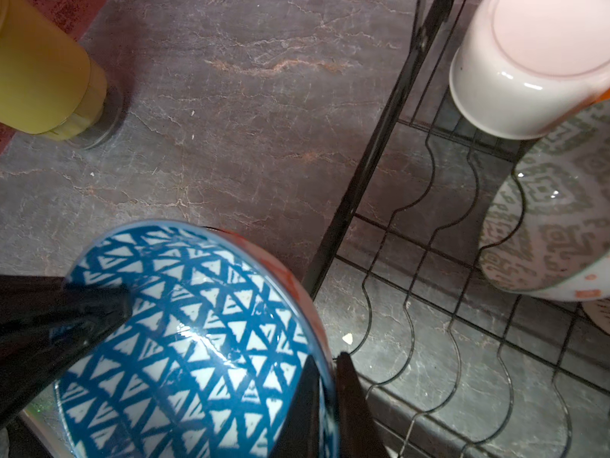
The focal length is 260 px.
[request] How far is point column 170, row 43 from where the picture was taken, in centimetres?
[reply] 34.3 centimetres
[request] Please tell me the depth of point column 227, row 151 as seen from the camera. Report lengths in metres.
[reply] 0.292 metres
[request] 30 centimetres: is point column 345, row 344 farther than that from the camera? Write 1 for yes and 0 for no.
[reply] 0
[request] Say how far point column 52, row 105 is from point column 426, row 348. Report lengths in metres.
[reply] 0.418 metres
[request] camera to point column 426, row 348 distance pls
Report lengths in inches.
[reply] 8.1 inches
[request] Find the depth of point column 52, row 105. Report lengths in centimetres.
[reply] 27.9 centimetres
